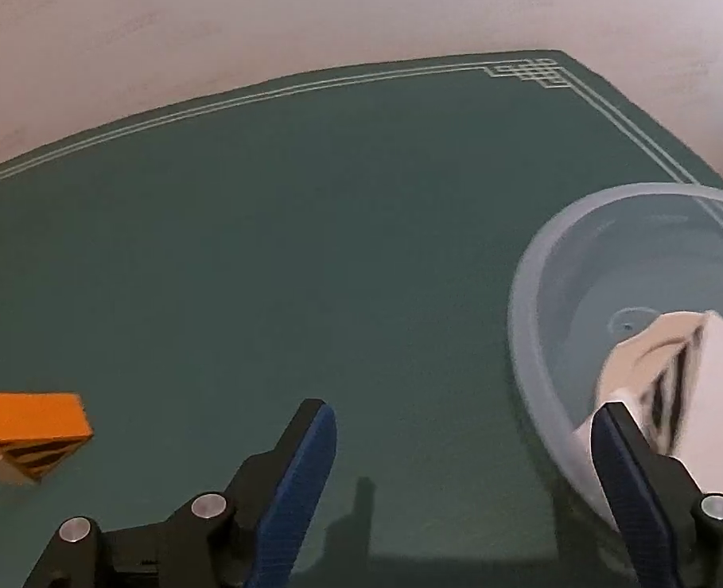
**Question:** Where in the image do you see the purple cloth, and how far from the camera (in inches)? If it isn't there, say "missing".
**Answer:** missing

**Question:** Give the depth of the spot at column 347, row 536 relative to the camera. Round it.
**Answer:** 7 in.

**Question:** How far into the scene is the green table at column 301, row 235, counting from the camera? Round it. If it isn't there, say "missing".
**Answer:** 11 in.

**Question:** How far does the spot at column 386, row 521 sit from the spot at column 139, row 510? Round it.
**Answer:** 4 in.

